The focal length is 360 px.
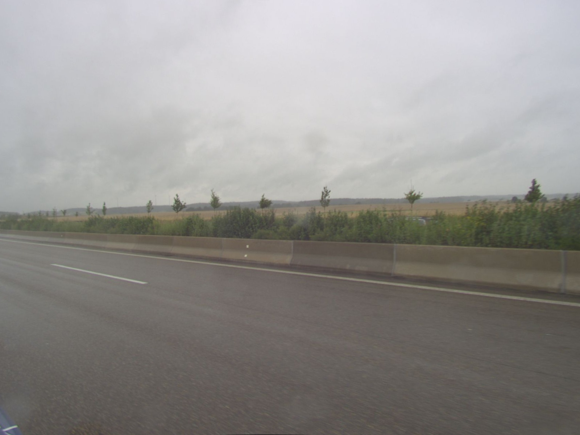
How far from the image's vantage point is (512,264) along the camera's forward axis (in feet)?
27.3

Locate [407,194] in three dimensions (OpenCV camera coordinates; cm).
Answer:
(1176, -220, 3703)

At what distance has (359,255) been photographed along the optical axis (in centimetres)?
1045

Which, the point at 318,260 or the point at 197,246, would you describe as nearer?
the point at 318,260

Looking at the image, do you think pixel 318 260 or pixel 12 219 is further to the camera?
pixel 12 219

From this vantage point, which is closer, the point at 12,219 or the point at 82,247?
the point at 82,247

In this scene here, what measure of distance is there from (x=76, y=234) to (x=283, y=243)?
1843cm

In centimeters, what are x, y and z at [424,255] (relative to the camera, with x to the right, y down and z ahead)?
(340, 92, 941)

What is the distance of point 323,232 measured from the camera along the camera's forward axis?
1156cm

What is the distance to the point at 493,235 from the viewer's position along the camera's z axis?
884 cm

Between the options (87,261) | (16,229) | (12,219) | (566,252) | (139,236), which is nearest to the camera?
(566,252)

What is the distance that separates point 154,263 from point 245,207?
13.2 feet

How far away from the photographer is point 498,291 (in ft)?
27.2

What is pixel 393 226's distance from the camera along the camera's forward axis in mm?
10386

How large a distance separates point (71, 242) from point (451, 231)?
2446cm

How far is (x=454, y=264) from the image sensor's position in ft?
29.5

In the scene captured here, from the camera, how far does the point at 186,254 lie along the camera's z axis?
15.4 m

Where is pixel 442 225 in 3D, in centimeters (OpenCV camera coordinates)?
(394, 20, 969)

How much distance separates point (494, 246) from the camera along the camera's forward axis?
8723 millimetres

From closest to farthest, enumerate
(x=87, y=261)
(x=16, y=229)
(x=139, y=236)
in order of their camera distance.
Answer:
(x=87, y=261), (x=139, y=236), (x=16, y=229)

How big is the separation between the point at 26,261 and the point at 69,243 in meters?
11.4

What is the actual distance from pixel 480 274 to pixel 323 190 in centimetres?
3453

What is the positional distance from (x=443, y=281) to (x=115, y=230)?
18098 millimetres
